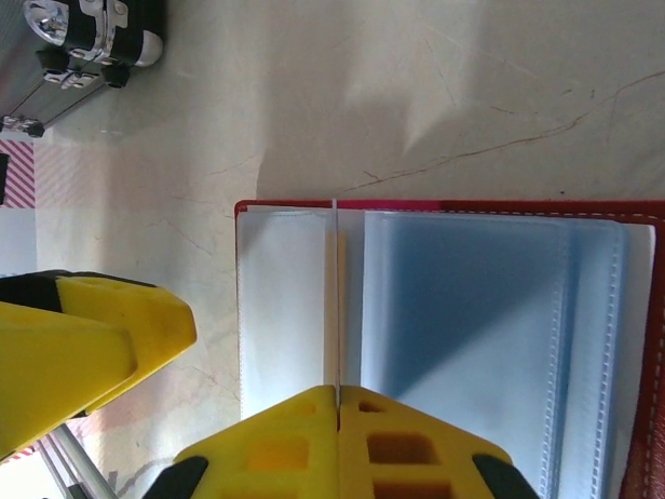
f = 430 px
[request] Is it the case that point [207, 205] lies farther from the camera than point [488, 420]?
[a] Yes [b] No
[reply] a
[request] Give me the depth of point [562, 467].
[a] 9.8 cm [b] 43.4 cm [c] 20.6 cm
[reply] a
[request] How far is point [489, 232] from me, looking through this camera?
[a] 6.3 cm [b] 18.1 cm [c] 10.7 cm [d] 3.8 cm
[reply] c
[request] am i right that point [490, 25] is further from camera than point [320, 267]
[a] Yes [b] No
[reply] b
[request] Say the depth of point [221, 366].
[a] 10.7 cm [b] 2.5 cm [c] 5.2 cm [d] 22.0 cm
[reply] d
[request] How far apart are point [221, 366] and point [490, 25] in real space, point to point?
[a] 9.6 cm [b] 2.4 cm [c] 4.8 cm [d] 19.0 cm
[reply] d
